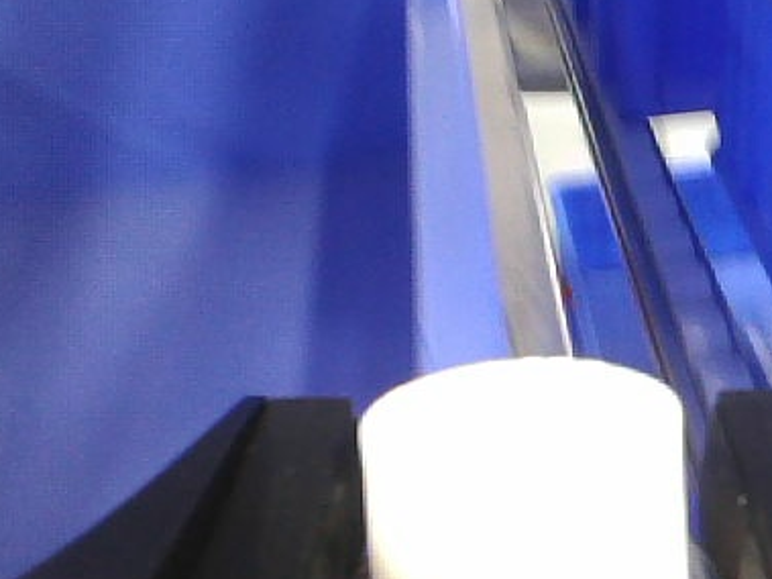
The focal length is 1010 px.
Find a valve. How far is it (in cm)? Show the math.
Position in the image: (524, 512)
Opposite edges: (369, 547), (687, 521)
Span in pixels = √((687 − 369)² + (547 − 521)²) = 319 px
Real span ≈ 3.0 cm
Depth = focal length × real span / span in pixels = 1010 × 3.0 / 319 = 9.5 cm
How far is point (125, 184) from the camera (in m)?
0.58
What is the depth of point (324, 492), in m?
0.09
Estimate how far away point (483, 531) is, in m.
0.09
